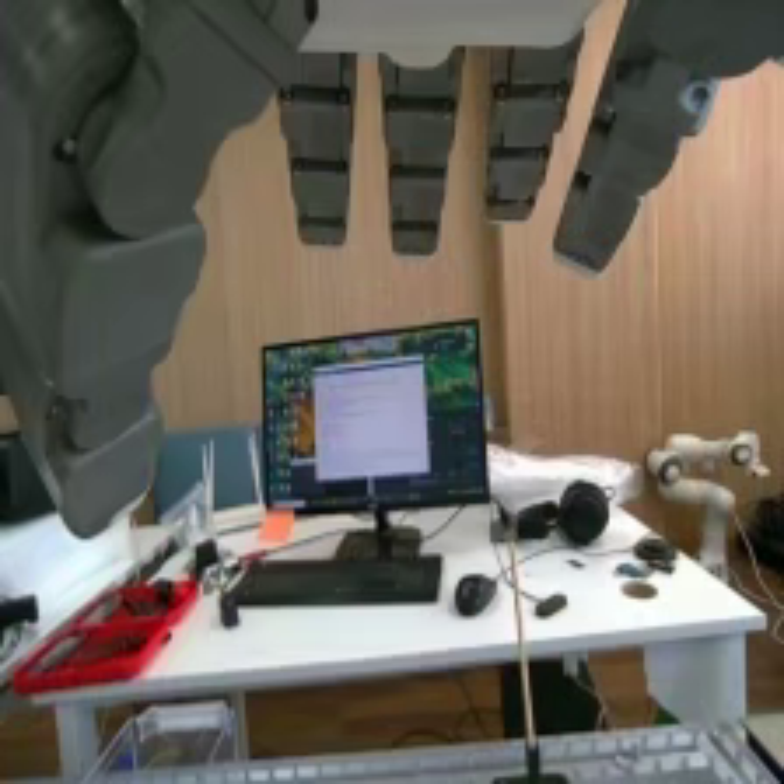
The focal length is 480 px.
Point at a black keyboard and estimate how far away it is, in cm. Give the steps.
Location: (267, 582)
Edge pixels: (239, 584), (439, 580)
Size in the image = sqrt((439 - 239)^2 + (584 - 580)^2) = 200 px
Real size ≈ 41.6 cm
Depth = focal length * real size / size in the image = 480 * 41.6 / 200 = 99.8 cm
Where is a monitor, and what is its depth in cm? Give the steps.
Location: (379, 421)
Edge pixels: (267, 434), (480, 421)
Size in the image = sqrt((480 - 267)^2 + (434 - 421)^2) = 213 px
Real size ≈ 50.9 cm
Depth = focal length * real size / size in the image = 480 * 50.9 / 213 = 114.7 cm
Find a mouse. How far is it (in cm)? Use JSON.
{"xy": [474, 593], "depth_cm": 84.3}
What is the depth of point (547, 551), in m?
1.030
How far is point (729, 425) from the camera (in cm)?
259.3
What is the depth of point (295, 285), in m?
2.743
